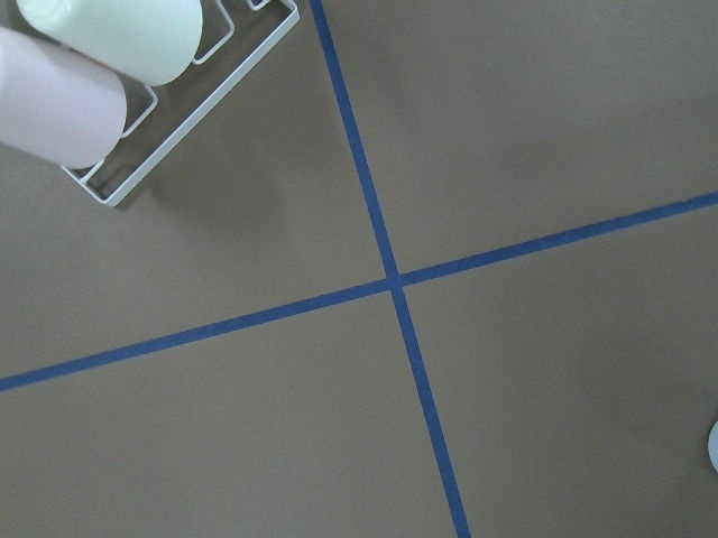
In this picture, how far from the camera is the spot at pixel (390, 186)?
Options: 0.143 m | 0.719 m | 0.420 m | 0.245 m
0.420 m
The spot at pixel (427, 462) is how far from the camera?
Options: 1.490 m | 0.398 m | 0.770 m
0.398 m
Camera distance of the spot at pixel (519, 418)?
Options: 0.264 m | 0.397 m
0.397 m
How far apart, point to point, are the spot at pixel (344, 439) and the spot at pixel (698, 368)?
Options: 0.274 m | 0.555 m
0.274 m
